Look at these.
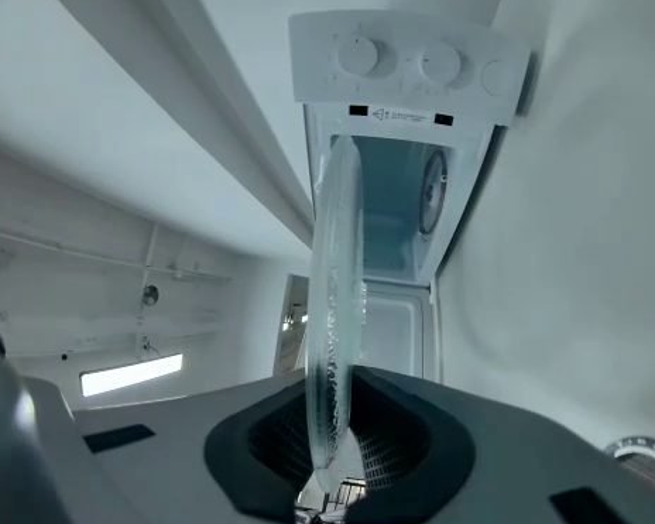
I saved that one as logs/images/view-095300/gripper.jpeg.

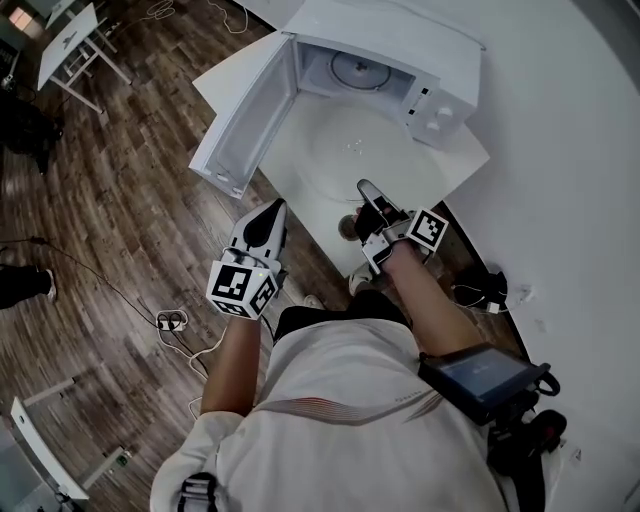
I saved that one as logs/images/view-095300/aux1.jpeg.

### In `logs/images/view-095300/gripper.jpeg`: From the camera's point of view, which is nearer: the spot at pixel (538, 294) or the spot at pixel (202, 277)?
The nearer one is the spot at pixel (538, 294).

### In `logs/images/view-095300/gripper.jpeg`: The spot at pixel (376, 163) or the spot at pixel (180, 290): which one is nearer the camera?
The nearer one is the spot at pixel (376, 163).

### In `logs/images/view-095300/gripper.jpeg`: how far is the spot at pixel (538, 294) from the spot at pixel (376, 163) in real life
Close to 48.6 cm.

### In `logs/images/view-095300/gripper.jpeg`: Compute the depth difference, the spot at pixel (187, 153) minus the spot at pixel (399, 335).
Estimated 26.3 cm.

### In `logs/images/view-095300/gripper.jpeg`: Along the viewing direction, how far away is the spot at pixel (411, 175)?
51.8 cm or so.

